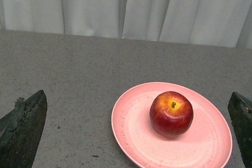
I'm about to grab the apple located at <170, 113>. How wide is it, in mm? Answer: 76mm, roughly.
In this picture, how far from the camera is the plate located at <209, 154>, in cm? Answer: I'd say 38.5cm.
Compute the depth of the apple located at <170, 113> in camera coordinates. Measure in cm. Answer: Roughly 37.9cm from the viewpoint.
